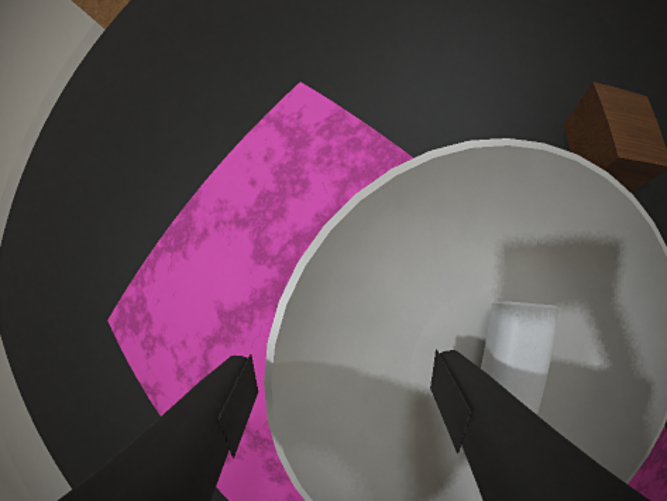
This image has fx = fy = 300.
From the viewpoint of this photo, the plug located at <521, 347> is 89 millimeters away.
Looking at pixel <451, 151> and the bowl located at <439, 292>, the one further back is the bowl located at <439, 292>.
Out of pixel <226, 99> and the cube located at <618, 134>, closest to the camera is the cube located at <618, 134>.
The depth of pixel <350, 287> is 118 millimeters.
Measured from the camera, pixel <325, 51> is 168 millimeters away.
